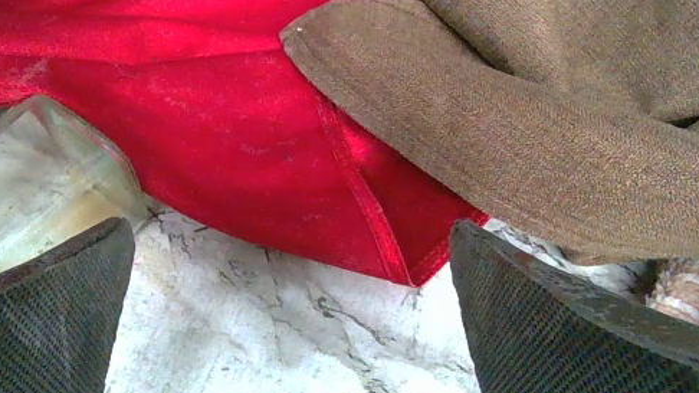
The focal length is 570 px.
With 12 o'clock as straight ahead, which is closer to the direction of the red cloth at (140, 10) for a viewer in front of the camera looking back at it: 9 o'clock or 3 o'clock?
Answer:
3 o'clock
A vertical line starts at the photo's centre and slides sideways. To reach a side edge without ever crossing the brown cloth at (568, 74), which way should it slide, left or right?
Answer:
left
